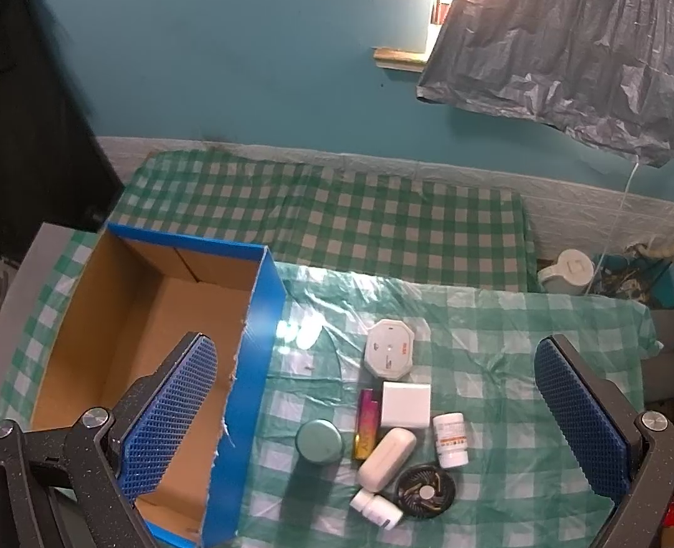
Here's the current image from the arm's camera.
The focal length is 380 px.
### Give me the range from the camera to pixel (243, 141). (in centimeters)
approximately 103.5 centimeters

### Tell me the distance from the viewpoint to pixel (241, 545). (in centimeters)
approximately 33.4 centimeters

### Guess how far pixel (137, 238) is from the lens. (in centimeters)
approximately 42.7 centimeters

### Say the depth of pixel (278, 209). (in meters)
approximately 0.964 meters

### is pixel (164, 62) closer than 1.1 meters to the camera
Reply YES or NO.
YES

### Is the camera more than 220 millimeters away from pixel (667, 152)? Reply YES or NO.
YES

